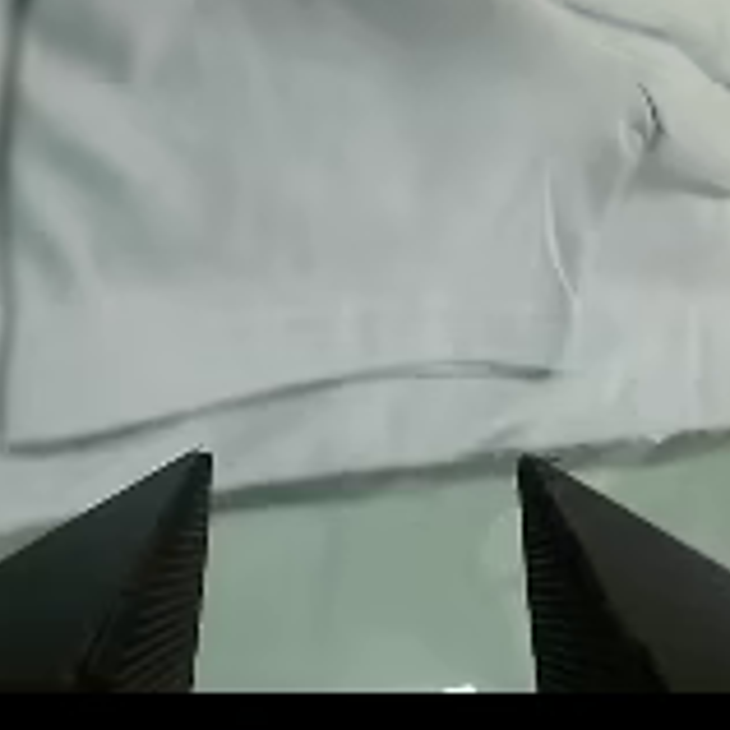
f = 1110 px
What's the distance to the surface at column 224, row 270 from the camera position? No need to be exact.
11 in
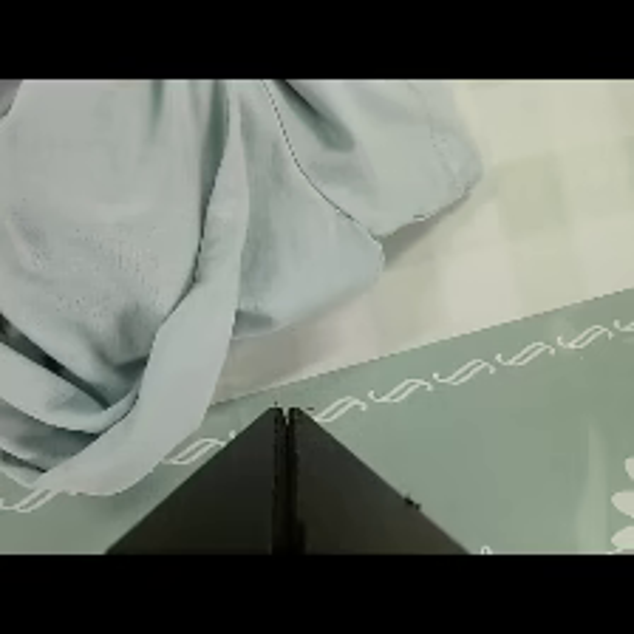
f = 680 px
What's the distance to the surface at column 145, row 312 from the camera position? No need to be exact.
12 in
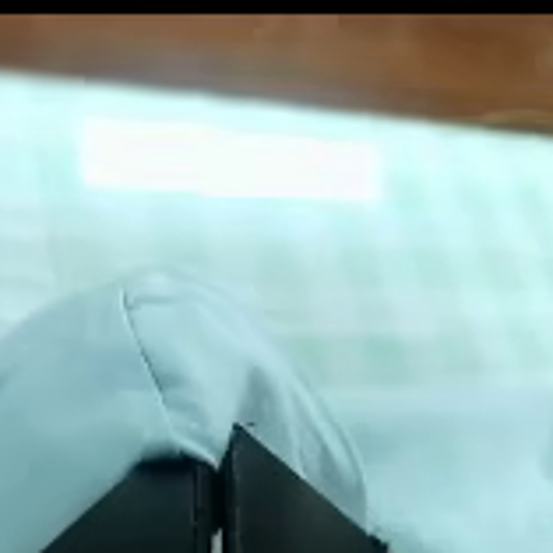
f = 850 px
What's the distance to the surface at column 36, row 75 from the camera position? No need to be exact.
24 in
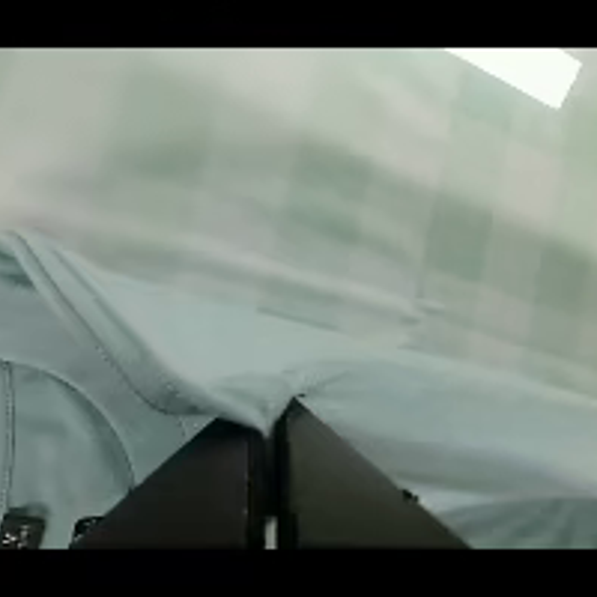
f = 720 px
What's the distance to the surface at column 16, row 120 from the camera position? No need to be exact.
10 in
